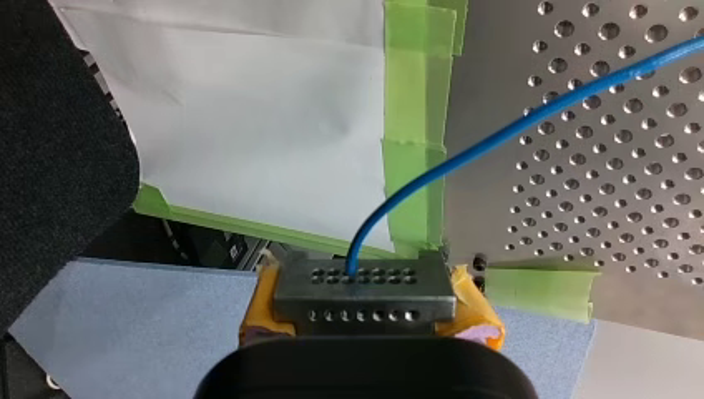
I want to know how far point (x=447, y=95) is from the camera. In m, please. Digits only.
0.293

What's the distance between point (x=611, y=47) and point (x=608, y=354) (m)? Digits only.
0.296

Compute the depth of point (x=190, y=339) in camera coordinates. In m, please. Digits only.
0.537

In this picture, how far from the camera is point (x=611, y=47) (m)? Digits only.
0.242

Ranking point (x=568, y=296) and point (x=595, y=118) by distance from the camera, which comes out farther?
point (x=568, y=296)

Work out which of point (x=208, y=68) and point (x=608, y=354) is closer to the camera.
point (x=208, y=68)

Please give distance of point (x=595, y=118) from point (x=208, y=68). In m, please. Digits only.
0.256

